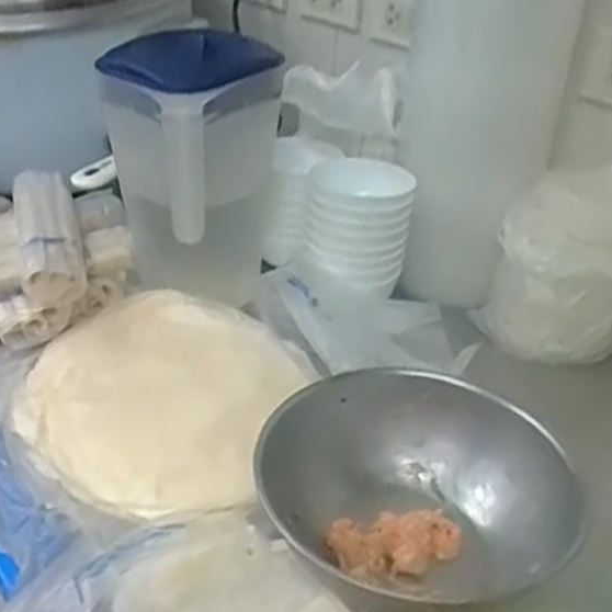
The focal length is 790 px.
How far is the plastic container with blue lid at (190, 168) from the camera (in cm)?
80.5
